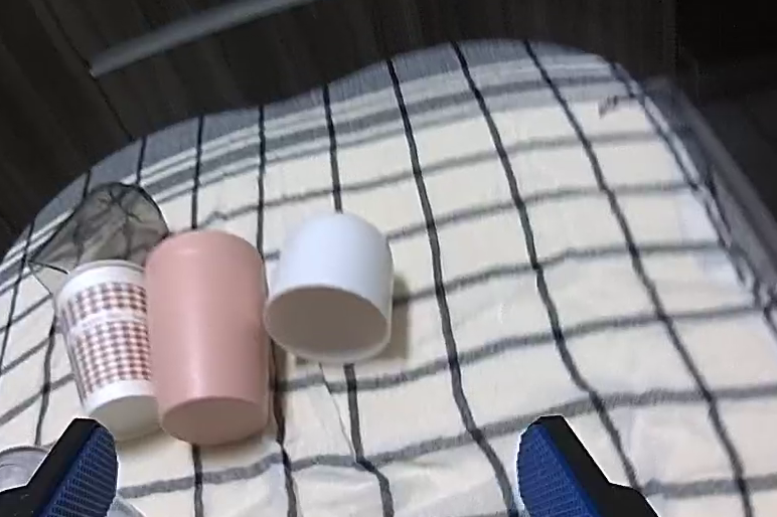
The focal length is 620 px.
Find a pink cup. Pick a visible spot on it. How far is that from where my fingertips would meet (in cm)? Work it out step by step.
Where the fingertips would meet: pixel (321, 433), depth ≈ 12.9 cm
Pink cup: pixel (203, 281), depth ≈ 34.1 cm
Ahead = object depth − fingertip depth = 34.1 − 12.9 = 21.2 cm
Right of the fingertips ≈ -6.3 cm
Down from the fingertips ≈ -2.6 cm
Total distance = √(ahead² + right² + down²) = √(21.2² + (-6.3)² + (-2.6)²) = 22.3 cm
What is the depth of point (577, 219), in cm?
36.4
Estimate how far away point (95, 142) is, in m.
1.106
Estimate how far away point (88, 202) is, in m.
0.462
